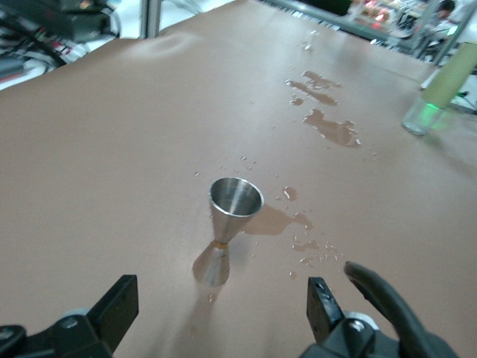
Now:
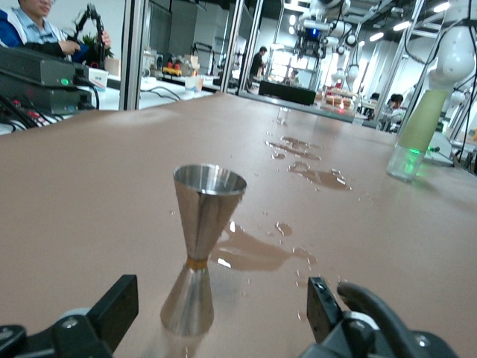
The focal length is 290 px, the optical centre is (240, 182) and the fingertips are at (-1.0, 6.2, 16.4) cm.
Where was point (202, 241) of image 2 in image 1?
[226, 236]
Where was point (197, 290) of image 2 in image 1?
[220, 261]
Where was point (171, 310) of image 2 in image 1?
[200, 269]
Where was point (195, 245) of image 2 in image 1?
[221, 237]
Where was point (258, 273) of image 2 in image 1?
[265, 236]
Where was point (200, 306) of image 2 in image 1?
[220, 270]
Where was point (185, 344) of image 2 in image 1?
[210, 292]
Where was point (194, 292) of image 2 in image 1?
[217, 262]
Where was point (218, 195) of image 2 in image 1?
[241, 218]
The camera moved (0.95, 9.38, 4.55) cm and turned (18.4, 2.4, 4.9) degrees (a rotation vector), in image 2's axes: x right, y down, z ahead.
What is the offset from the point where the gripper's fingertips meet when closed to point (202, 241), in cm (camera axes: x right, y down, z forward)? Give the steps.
Match in image 1: (226, 236)
Lens distortion: small
With the camera's turn undone = (226, 236) rotated by (-18.4, -2.4, -4.9) degrees = (221, 344)
Disparity in y = 344 - 241 = 103 px
Pixels from centre = 344 - 182 = 162 px
Depth = (focal length * move down - pixels from centre * move ahead) / disparity = (290 * 9.38 - 162 * 4.55) / 103 = (2720.2 - 737.1) / 103 = 1983.1 / 103 = 19.3 cm
Right of the camera = (x - centre x) * depth / focal length = (202 - 240) * 19.3 / 290 = -2.5 cm
Down from the camera = (y - centre y) * depth / focal length = (241 - 182) * 19.3 / 290 = 3.9 cm
Offset = (right, down, depth) - fingertips = (-2.5, 3.9, 19.3) - (-1.0, 6.2, 16.4) = (-1.5, -2.3, 2.9) cm
Would the fingertips close on that exact spot? no
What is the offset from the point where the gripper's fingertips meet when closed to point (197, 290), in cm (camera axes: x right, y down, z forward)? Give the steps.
Match in image 1: (220, 261)
Lens distortion: small
With the camera's turn undone = (220, 261) rotated by (-18.4, -2.4, -4.9) degrees = (216, 378)
Disparity in y = 378 - 290 = 88 px
Pixels from centre = 378 - 182 = 196 px
Depth = (focal length * move down - pixels from centre * move ahead) / disparity = (290 * 9.38 - 196 * 4.55) / 88 = (2720.2 - 891.8) / 88 = 1828.4 / 88 = 20.8 cm
Right of the camera = (x - centre x) * depth / focal length = (197 - 240) * 20.8 / 290 = -3.1 cm
Down from the camera = (y - centre y) * depth / focal length = (290 - 182) * 20.8 / 290 = 7.7 cm
Offset = (right, down, depth) - fingertips = (-3.1, 7.7, 20.8) - (-1.0, 6.2, 16.4) = (-2.1, 1.5, 4.4) cm
Would the fingertips close on that exact spot? no
